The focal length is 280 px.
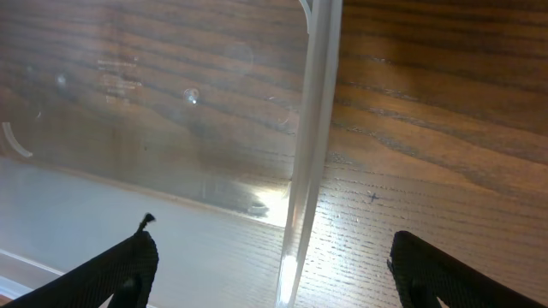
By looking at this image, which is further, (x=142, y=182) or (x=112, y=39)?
(x=142, y=182)

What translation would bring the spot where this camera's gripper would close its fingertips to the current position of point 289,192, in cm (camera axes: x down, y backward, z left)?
(-0.8, -9.0, -1.2)

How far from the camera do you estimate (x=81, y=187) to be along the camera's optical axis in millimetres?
243

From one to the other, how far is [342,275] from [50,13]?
0.290 metres

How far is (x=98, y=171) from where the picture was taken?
9.17 inches

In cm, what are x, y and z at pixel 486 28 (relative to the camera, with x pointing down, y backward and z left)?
(-6.1, -13.4, -10.5)

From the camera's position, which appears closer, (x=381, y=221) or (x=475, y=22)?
(x=475, y=22)

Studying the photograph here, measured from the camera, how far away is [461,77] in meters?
0.142

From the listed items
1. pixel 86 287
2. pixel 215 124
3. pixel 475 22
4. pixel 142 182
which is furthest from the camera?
pixel 142 182

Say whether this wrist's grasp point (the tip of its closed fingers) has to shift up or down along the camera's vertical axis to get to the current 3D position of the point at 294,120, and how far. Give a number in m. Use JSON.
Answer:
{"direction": "up", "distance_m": 0.055}

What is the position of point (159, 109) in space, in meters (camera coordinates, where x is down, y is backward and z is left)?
(-0.032, -0.200, 0.081)

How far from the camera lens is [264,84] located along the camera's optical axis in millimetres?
173

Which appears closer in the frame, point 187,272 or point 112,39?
point 112,39

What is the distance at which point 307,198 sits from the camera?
0.182 m

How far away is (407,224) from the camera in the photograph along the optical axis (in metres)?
0.167

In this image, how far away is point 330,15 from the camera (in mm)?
153

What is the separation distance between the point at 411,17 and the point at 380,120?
2.15 inches

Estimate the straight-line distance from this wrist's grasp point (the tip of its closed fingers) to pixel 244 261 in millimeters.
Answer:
126

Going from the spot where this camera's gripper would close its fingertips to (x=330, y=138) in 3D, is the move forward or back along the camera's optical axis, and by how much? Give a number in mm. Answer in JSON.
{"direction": "forward", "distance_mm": 74}

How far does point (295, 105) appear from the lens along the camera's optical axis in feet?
0.560

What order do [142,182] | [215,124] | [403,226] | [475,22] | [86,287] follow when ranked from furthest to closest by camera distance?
1. [142,182]
2. [215,124]
3. [403,226]
4. [475,22]
5. [86,287]

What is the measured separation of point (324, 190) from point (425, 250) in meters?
0.099

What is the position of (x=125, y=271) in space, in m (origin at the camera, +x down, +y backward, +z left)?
(0.033, -0.075, 0.040)

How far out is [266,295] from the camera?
21.1 cm

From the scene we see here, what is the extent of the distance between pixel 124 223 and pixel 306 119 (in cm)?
18.2

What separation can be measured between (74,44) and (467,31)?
0.259m

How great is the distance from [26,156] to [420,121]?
327mm
